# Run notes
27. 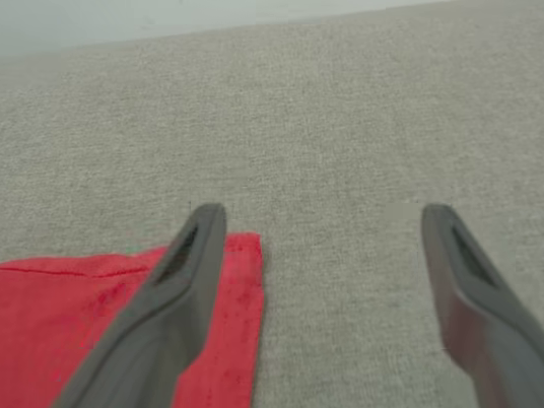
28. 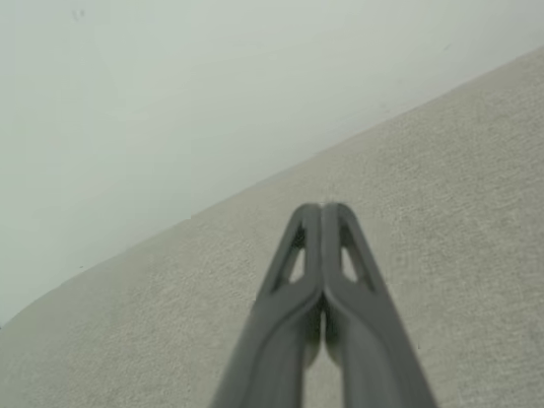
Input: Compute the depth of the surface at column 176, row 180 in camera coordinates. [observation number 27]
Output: about 24.0 cm
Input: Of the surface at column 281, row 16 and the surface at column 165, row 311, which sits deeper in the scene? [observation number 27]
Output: the surface at column 281, row 16
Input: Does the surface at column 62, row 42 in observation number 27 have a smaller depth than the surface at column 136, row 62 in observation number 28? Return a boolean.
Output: true
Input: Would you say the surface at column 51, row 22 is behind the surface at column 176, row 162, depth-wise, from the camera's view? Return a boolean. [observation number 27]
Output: true
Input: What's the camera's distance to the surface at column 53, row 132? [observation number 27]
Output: about 28.7 cm
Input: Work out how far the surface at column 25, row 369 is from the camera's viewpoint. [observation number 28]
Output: about 54.6 cm
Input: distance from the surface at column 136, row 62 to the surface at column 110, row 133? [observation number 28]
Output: about 13.2 cm
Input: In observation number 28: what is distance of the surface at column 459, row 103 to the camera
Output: about 41.6 cm
